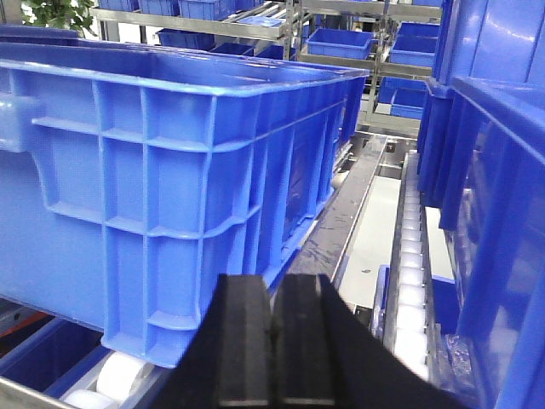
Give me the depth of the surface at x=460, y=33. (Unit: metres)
around 0.577 m
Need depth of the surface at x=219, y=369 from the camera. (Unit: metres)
around 0.076 m
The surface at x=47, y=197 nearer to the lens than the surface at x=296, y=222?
yes
